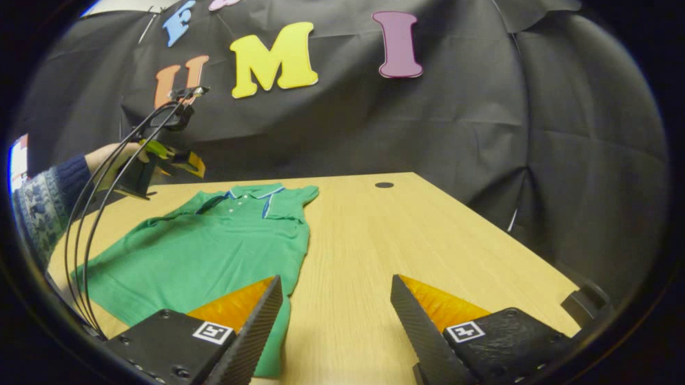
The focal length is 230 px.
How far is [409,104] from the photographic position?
0.657 meters

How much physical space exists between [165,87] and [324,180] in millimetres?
915

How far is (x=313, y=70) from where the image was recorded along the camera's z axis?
64.4cm

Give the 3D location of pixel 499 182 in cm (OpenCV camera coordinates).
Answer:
(51.1, -2.9, 58.1)

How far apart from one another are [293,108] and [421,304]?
747 mm

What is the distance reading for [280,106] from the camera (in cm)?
69.6

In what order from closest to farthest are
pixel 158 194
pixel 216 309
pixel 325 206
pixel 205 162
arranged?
pixel 216 309
pixel 325 206
pixel 158 194
pixel 205 162

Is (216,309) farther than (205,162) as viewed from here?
No

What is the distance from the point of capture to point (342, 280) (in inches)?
9.90

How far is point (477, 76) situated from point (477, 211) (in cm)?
52.1

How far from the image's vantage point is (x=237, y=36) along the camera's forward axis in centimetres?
60.1

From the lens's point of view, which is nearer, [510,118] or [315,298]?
[315,298]

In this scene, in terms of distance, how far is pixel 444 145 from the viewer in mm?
664

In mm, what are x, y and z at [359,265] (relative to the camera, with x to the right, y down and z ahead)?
(23, 111, 280)

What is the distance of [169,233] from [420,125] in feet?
2.595

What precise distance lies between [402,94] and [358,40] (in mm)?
266

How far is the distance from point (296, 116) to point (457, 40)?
669 millimetres

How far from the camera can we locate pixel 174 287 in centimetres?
20.0

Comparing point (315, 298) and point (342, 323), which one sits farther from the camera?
point (315, 298)

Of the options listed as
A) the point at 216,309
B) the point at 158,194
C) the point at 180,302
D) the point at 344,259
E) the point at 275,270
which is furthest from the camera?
the point at 158,194

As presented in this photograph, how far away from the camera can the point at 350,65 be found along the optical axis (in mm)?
617

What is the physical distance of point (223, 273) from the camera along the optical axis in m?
0.249

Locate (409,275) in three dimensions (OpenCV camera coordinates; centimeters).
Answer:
(8.3, 11.8, 25.0)
